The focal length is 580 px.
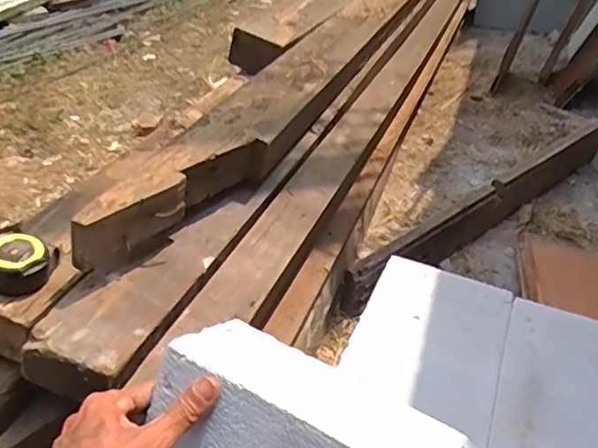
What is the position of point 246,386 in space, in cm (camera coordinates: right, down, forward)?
(-3.8, 11.9, 42.6)

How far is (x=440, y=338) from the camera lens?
2.474 feet

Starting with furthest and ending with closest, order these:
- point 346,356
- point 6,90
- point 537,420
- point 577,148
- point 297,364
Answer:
1. point 6,90
2. point 577,148
3. point 346,356
4. point 537,420
5. point 297,364

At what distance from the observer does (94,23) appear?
234.0 cm

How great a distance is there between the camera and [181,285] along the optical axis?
2.332 ft

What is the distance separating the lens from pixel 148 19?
94.37 inches

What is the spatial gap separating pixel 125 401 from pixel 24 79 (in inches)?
66.88

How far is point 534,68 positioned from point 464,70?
0.29 metres

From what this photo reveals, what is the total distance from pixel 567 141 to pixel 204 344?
128.1cm

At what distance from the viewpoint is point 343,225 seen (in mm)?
1066

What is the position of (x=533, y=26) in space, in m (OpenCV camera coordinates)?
(0.937, -0.792, 2.263)

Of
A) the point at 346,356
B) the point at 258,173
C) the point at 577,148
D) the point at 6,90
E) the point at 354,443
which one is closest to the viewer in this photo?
the point at 354,443

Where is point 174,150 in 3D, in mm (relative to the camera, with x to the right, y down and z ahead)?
(-159, -94, 748)

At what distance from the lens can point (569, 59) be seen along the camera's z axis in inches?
80.59

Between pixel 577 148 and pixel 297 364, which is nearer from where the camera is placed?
pixel 297 364

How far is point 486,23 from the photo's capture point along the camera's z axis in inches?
93.21

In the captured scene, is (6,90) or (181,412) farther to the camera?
(6,90)

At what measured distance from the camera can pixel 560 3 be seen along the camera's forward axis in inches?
86.28

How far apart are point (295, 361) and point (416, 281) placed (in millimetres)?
398

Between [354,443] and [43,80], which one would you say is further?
[43,80]

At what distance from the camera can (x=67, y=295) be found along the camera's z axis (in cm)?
66.7

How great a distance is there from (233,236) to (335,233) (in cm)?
28.7

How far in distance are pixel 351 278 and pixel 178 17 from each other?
5.876 feet
